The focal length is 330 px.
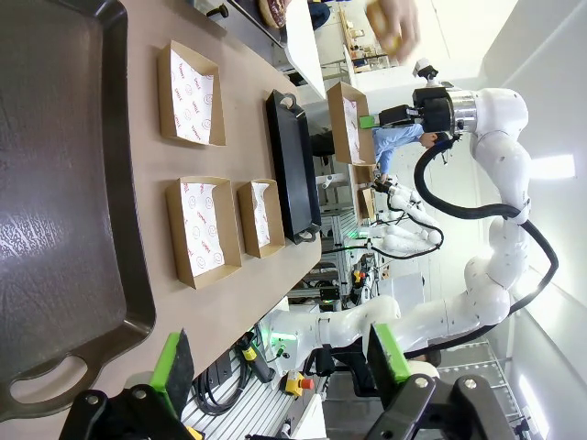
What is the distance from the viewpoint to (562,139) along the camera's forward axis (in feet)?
6.287

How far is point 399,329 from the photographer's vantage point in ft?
2.823

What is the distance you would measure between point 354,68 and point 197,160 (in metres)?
4.423

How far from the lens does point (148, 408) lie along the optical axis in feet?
0.273

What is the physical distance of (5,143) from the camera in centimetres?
20.0

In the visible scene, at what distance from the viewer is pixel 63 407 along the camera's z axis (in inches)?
7.70

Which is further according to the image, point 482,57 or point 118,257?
point 482,57

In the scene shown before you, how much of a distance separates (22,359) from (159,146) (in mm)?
314

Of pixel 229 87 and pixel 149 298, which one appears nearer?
pixel 149 298

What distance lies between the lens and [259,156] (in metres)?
0.738

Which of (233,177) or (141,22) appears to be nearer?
(141,22)

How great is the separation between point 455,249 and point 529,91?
213.3cm

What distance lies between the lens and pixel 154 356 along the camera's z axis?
0.355m

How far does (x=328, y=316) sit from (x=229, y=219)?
0.602 metres

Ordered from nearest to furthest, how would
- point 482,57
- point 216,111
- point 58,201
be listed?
point 58,201 < point 216,111 < point 482,57

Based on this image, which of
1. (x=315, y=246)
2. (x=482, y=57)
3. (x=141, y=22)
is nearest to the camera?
(x=141, y=22)

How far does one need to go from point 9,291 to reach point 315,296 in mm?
2621

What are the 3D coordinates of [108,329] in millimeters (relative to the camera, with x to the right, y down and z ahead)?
(-183, 105, 297)

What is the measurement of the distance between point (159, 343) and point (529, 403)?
13.100 feet

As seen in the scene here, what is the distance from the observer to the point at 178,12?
1.524 ft

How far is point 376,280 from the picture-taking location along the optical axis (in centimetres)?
300.9

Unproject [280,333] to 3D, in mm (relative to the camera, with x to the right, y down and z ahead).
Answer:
(-23, 333, 1004)

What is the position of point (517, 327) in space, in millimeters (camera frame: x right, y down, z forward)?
(2778, 1220, 3217)
